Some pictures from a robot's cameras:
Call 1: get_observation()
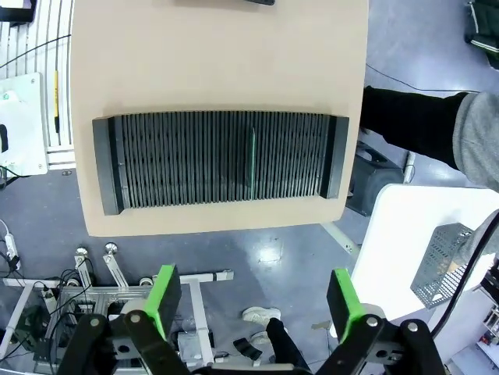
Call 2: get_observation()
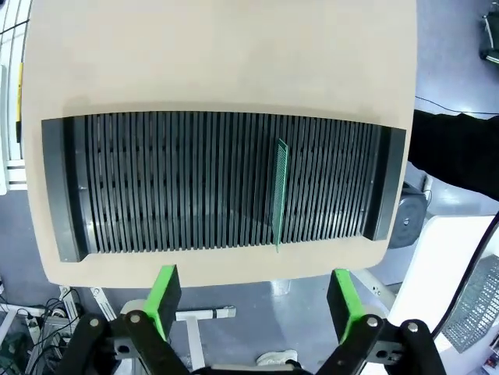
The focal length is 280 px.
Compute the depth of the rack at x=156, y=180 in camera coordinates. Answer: 0.324 m, roughly.
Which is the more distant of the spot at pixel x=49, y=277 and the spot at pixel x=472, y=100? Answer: The spot at pixel x=472, y=100 is further away.
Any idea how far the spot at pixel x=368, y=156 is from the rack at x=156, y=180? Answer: 0.300 m
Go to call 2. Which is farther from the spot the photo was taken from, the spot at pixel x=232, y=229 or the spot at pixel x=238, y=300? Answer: The spot at pixel x=238, y=300, by depth.
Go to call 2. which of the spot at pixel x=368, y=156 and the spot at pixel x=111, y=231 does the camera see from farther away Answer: My answer is the spot at pixel x=368, y=156.
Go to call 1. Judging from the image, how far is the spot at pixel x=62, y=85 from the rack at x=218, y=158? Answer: I'd say 0.416 m.
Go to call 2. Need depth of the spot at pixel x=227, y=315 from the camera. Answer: It's 1.556 m away.
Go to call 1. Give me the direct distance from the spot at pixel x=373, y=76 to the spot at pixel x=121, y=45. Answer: approx 1.568 m
